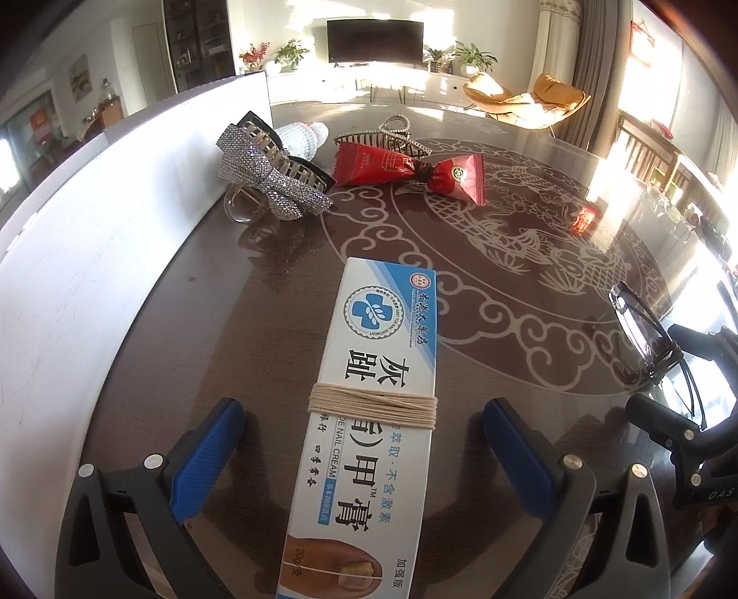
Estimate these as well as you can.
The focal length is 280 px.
**Along the viewing direction, how far away is the nail cream box at pixel x=357, y=476, in millimetres? Return JSON.**
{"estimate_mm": 77}

**Would you say the dark table at pixel x=258, y=322 is behind point x=339, y=465, depth-wise, from the camera's view? Return JSON.**
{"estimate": true}

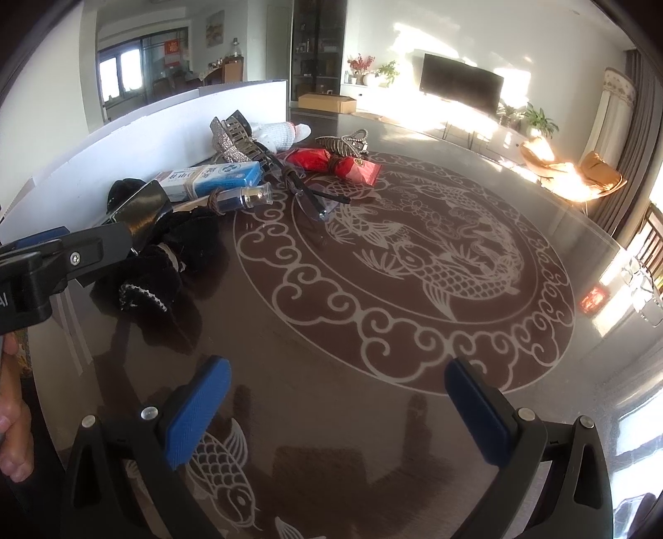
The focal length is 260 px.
**Along the viewing direction, how far away is the black box at pixel x=141, y=207, in millimetres? Return JSON.**
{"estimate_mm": 130}

**Would you say point x=343, y=67 is behind point x=182, y=136, depth-wise, from the camera's view? Return JSON.**
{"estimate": true}

